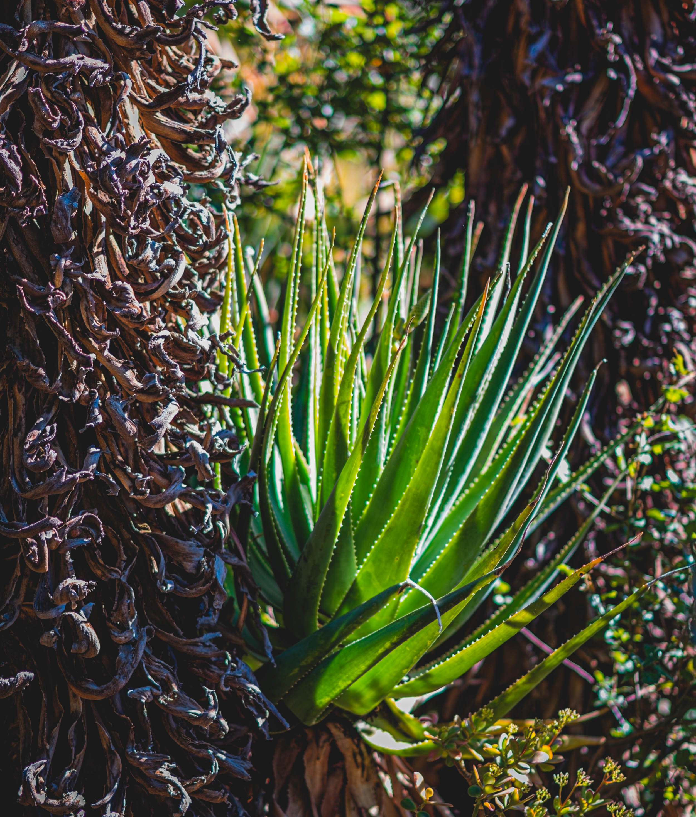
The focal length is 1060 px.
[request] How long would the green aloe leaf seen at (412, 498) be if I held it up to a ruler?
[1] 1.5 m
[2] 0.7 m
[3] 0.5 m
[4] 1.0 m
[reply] [3] 0.5 m
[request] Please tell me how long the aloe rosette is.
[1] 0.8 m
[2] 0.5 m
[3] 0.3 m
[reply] [1] 0.8 m
